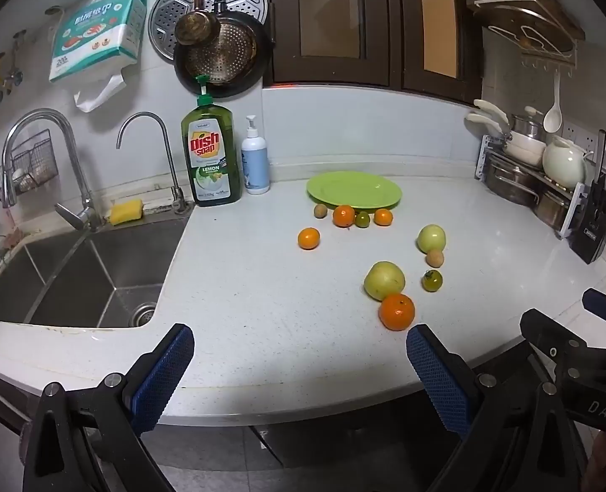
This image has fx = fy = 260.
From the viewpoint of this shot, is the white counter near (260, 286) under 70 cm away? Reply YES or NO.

YES

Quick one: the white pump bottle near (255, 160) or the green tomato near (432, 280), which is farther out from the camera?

The white pump bottle is the farther one.

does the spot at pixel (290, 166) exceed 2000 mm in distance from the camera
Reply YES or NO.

NO

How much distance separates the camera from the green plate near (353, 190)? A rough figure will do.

Around 61 cm.

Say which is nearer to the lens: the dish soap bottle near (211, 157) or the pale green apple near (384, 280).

Should be the pale green apple.

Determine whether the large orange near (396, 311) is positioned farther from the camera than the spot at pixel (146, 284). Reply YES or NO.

NO

